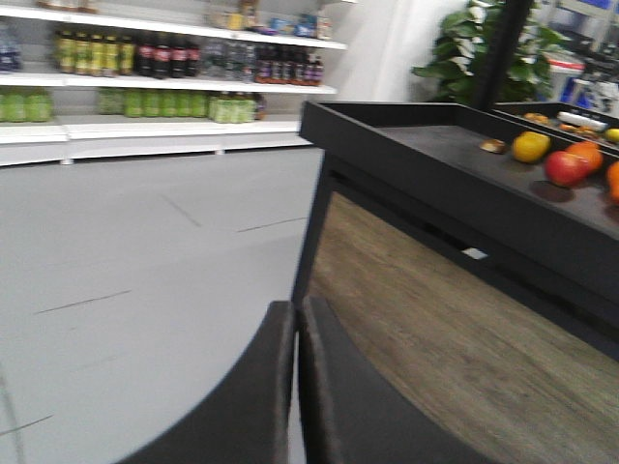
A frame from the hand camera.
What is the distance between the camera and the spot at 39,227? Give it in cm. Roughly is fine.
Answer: Maybe 211 cm.
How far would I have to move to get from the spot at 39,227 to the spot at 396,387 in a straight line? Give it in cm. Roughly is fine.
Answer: It comes to 167 cm.
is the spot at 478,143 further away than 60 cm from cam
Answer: yes
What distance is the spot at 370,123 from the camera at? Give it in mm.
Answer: Its depth is about 1451 mm.
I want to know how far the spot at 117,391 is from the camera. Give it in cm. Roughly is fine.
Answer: Roughly 141 cm.
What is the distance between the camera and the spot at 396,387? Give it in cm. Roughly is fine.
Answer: The camera is 126 cm from the spot at 396,387.
